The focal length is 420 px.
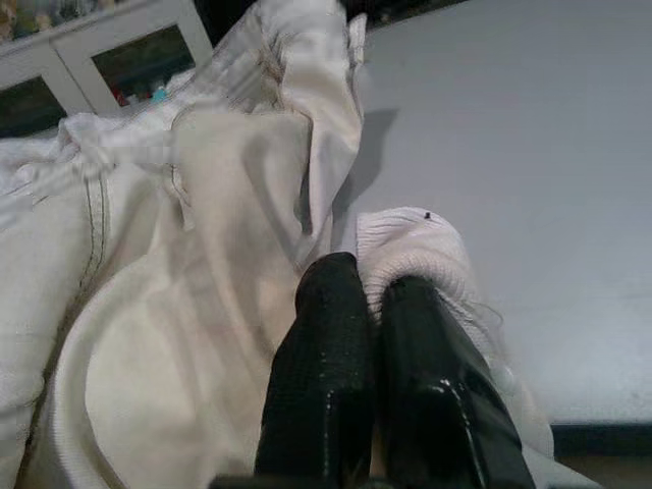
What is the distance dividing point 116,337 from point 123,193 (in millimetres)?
104

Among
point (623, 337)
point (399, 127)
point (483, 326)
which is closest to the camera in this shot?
point (483, 326)

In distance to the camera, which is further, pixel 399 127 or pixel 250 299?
pixel 399 127

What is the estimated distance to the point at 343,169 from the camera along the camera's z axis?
0.695 feet

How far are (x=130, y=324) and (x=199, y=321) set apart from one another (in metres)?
0.028

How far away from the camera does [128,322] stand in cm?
13.1

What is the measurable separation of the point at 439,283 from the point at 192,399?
0.069 m

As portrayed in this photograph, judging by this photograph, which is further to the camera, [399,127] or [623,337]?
[399,127]

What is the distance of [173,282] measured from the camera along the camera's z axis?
0.438ft

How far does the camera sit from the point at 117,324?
13.2 centimetres

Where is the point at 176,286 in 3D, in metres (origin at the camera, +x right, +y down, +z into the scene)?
(-0.047, 0.015, 0.131)

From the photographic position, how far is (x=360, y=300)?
0.243 ft

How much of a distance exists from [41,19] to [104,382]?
140.3 cm

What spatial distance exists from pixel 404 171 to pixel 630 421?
18.9cm

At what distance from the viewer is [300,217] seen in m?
0.169

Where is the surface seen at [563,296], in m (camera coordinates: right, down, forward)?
(0.091, 0.022, 0.157)

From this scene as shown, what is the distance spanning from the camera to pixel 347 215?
0.837 feet

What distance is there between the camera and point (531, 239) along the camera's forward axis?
0.186 meters

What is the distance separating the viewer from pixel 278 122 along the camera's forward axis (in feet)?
0.627

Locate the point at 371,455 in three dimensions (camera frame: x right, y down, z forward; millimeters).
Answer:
(8, 36, 68)

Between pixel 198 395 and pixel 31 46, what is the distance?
127.3cm

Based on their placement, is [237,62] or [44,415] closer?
[44,415]

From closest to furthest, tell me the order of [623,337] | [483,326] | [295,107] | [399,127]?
[483,326], [623,337], [295,107], [399,127]
